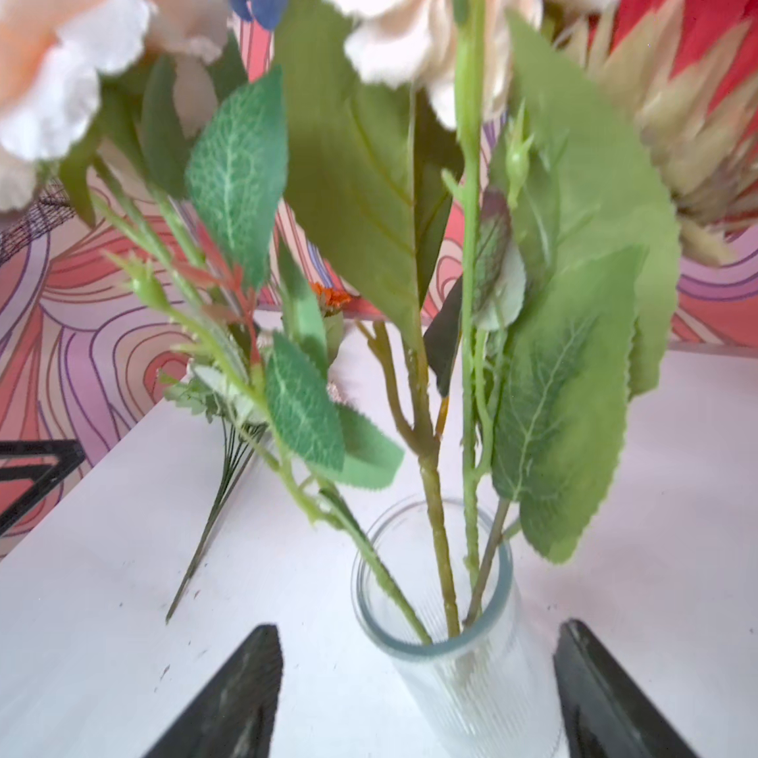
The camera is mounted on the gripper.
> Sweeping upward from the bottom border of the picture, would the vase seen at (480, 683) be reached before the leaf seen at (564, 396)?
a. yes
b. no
a
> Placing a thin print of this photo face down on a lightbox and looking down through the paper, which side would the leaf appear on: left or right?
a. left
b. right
a
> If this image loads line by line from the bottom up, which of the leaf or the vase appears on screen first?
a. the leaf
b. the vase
b
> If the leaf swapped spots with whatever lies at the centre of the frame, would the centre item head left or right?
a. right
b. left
a
